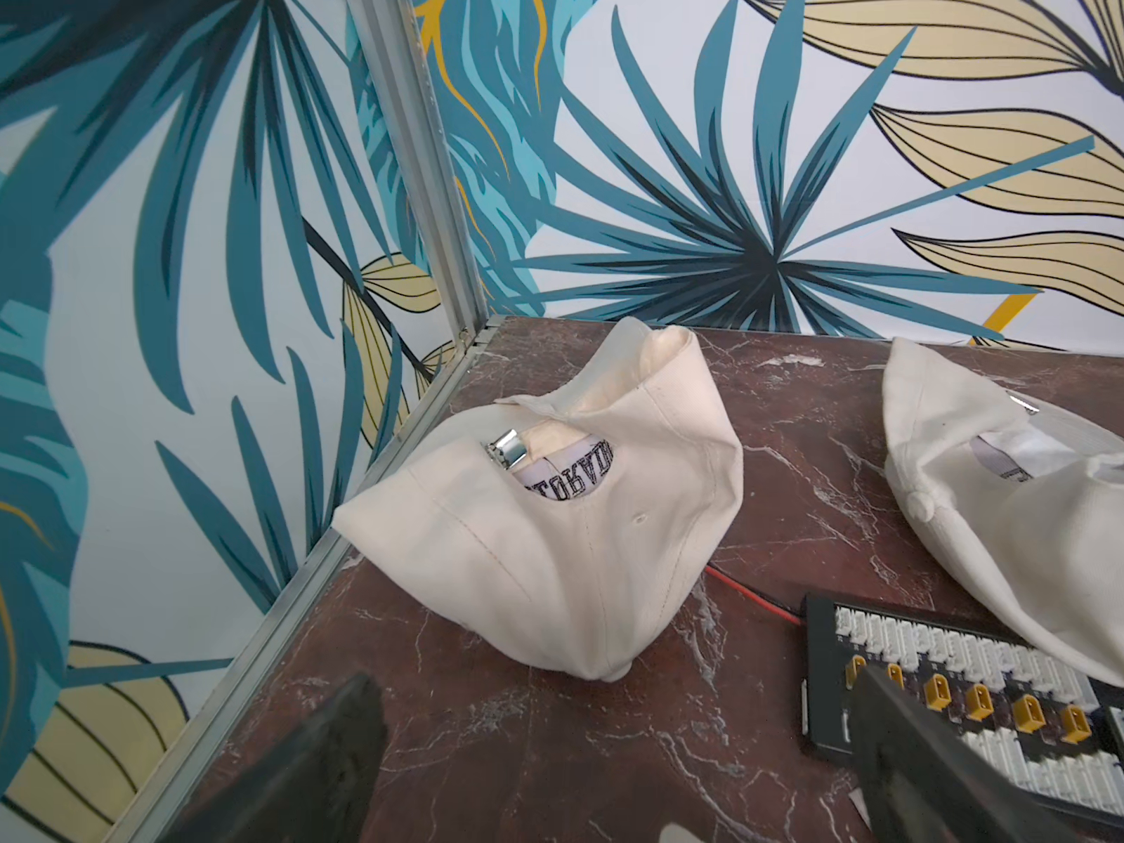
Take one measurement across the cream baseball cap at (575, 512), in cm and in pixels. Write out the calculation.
Actual span ~ 16.2 cm
Endpoints: (448, 618), (718, 395)
Span in pixels = sqrt((718 - 448)**2 + (618 - 395)**2) = 350 px
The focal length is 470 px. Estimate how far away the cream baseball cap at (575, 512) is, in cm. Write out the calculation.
Distance = focal length * actual span / span in pixels = 470 * 16.2 / 350 = 21.8 cm
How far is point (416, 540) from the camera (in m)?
0.230
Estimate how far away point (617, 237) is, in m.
0.450
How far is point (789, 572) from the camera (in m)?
0.271
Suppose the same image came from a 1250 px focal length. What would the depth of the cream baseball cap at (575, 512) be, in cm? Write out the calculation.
Distance = focal length * actual span / span in pixels = 1250 * 16.2 / 350 = 57.9 cm
